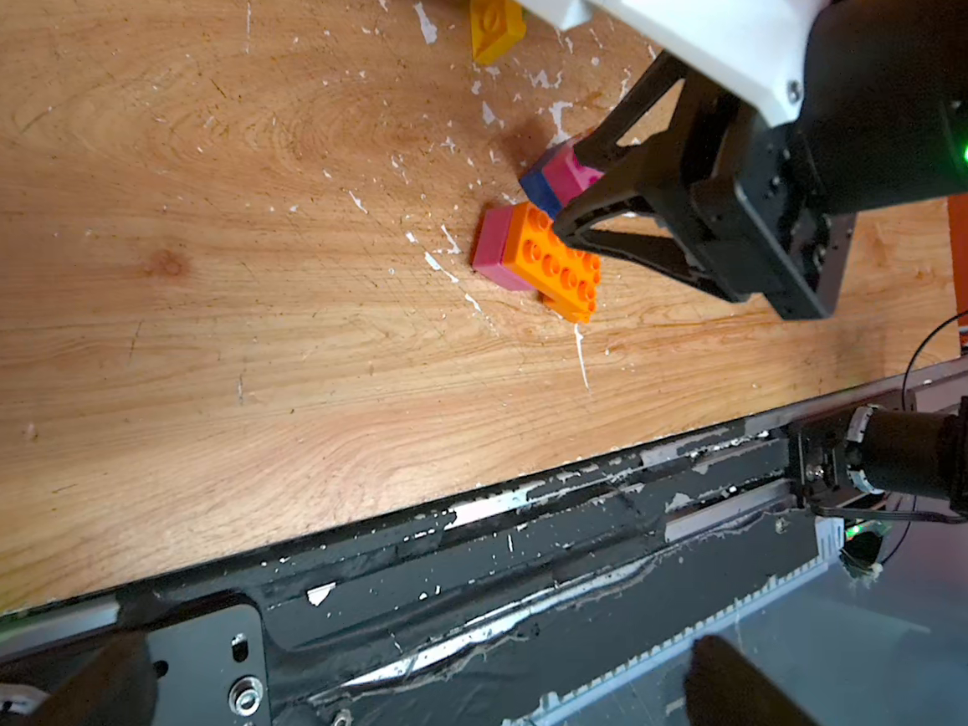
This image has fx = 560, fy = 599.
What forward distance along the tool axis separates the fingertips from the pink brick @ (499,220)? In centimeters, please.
23.2 centimeters.
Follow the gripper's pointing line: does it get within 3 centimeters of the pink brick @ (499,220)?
No.
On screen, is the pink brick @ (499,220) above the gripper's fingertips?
Yes.
